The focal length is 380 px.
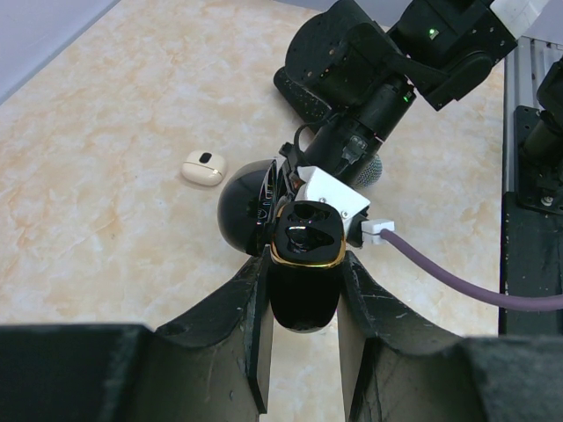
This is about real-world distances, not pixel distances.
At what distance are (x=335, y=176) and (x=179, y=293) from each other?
0.209 meters

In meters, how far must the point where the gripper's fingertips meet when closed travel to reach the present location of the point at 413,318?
0.071

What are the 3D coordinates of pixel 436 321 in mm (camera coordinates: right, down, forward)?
(166, 118, 396)

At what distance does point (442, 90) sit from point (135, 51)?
0.530 meters

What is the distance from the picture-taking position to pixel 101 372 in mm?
33

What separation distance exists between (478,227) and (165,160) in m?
0.412

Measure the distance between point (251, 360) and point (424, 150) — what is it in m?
0.506

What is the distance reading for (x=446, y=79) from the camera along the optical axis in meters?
0.289

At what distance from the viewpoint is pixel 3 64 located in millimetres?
580

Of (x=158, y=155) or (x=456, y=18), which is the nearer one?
(x=456, y=18)

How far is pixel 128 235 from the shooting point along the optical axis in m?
0.449

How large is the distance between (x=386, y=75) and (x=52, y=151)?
0.443 meters

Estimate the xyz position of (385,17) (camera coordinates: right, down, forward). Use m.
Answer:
(0.204, -0.380, 0.729)

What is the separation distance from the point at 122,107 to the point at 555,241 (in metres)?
0.608

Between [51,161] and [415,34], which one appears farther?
[51,161]

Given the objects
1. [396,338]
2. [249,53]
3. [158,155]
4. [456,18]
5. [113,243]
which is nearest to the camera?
[396,338]

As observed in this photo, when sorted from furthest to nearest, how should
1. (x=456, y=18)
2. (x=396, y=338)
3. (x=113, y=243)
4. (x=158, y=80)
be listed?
(x=158, y=80) → (x=113, y=243) → (x=456, y=18) → (x=396, y=338)

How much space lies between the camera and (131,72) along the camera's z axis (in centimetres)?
60.7

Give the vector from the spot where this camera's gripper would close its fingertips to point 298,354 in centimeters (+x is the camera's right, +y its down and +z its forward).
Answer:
(0.8, 12.3, 22.8)

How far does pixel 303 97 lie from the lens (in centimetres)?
53.3

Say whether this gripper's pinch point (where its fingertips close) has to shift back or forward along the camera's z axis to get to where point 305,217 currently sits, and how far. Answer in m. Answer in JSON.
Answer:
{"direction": "back", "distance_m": 0.019}

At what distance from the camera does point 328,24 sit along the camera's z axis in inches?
10.90

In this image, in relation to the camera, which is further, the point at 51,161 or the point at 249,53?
the point at 249,53

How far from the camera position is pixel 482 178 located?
50.2cm

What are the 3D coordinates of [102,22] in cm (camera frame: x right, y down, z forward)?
(-31.4, -33.2, 68.2)

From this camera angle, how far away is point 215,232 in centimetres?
45.2

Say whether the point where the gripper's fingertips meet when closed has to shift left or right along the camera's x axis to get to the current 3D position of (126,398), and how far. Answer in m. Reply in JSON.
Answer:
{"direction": "left", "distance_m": 0.023}
